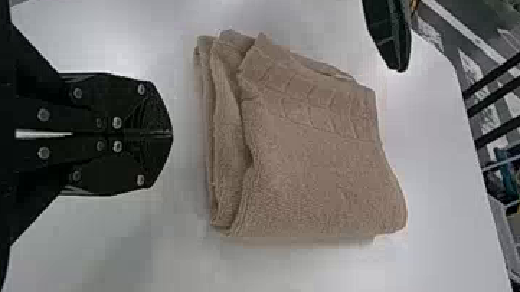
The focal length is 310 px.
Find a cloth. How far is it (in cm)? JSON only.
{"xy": [300, 177], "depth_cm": 25.8}
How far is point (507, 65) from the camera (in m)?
1.80
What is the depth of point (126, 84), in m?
0.15
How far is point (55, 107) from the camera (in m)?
0.11
